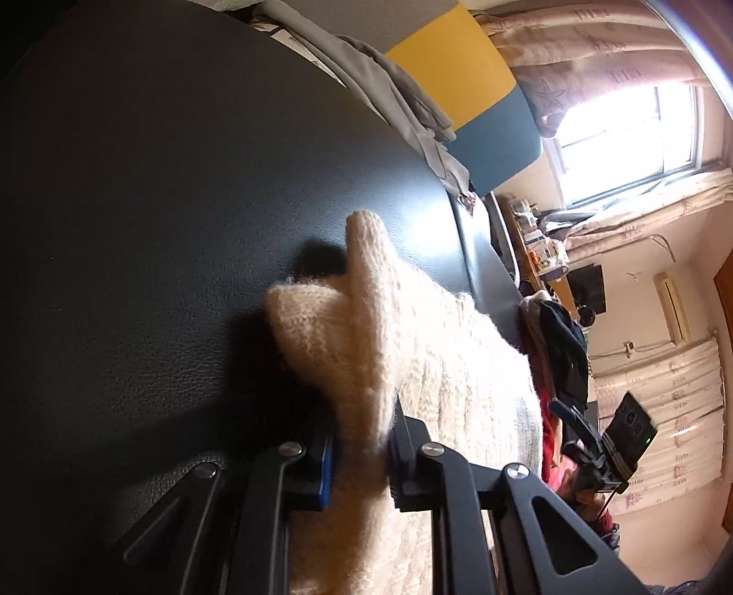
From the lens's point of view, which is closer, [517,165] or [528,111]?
[528,111]

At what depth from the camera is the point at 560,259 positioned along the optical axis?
1.445 metres

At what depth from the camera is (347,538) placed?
0.088 metres

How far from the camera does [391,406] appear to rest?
0.105 metres

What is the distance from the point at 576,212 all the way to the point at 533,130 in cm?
93.0

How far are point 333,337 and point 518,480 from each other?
9.2 cm

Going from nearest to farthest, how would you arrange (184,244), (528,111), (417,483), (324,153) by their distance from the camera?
(417,483)
(184,244)
(324,153)
(528,111)

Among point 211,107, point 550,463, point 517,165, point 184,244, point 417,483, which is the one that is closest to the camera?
point 417,483

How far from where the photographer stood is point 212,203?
12.6 cm

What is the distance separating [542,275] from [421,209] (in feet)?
6.223

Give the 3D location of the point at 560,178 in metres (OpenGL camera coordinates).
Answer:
(1.211, 0.842, -1.231)

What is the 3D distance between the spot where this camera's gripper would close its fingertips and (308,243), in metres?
0.096

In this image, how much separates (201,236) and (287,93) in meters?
0.192

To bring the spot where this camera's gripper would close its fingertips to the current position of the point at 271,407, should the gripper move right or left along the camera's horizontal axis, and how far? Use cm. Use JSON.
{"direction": "left", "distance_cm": 4.1}

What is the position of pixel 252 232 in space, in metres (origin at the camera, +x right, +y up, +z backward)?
(-0.060, 0.046, -0.141)

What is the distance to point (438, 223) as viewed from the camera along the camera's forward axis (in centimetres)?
35.8

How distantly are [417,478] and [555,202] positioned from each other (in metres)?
1.972

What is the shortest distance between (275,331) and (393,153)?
12.18 inches

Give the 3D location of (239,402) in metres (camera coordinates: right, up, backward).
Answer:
(-0.053, -0.037, -0.111)

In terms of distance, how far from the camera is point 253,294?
13.2cm

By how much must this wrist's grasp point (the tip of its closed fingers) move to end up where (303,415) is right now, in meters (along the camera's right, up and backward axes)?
(-0.028, -0.014, -0.001)

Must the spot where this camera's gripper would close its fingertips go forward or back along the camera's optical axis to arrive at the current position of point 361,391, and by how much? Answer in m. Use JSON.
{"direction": "back", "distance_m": 0.023}

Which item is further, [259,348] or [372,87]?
[372,87]

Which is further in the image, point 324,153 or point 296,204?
point 324,153

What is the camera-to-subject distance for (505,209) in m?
1.380

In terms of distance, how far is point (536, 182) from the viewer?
126.2 cm

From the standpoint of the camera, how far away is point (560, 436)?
529mm
